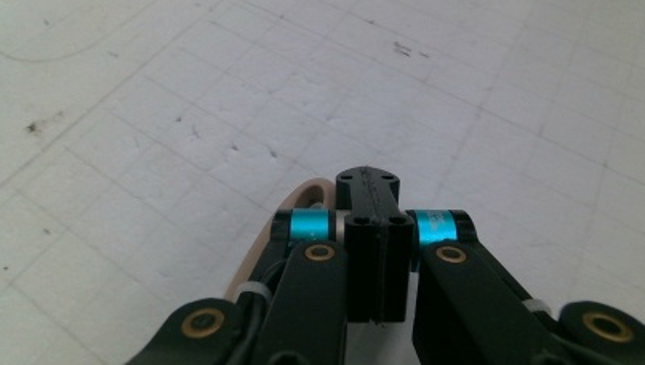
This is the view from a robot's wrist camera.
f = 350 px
1. Could you estimate how far point (519, 146) is from the camera, in mm? Tell me briefly.
127 mm.
2. How distant is point (496, 31) from point (421, 223), in mm? Answer in a sentence.
My estimate is 123 mm.
3. Distance of point (338, 60) from the lens, in mm? Tell me briefly.
Estimated at 144 mm.
